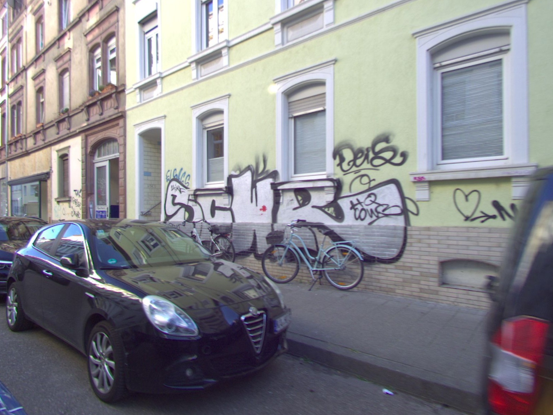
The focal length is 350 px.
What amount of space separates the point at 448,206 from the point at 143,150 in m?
8.63

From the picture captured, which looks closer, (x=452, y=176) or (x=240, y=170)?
(x=452, y=176)

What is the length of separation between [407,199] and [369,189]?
64cm

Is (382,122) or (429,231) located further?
(382,122)

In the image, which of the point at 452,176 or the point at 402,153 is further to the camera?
the point at 402,153

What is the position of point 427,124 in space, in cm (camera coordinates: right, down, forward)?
(220, -118, 516)

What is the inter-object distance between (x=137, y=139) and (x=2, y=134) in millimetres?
16195

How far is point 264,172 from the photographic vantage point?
23.4 ft

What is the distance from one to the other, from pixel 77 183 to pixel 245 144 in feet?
29.5

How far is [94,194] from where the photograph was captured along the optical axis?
12641mm

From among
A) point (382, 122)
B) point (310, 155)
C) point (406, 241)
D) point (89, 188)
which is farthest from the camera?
point (89, 188)

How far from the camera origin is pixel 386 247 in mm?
5484

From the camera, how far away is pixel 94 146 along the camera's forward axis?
1237cm

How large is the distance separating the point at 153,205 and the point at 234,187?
13.7ft

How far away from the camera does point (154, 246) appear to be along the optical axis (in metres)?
4.89

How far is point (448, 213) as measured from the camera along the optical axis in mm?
4995

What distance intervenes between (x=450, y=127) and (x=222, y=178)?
5.04 m

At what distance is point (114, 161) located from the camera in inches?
528

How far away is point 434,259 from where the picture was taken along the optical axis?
199 inches

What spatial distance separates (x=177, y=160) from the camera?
903 cm

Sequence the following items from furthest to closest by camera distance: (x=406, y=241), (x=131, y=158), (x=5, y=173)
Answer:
(x=5, y=173), (x=131, y=158), (x=406, y=241)

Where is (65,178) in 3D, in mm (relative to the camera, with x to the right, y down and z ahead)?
(-8940, -1205, 14318)

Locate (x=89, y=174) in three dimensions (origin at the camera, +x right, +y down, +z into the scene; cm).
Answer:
(-696, -119, 1260)
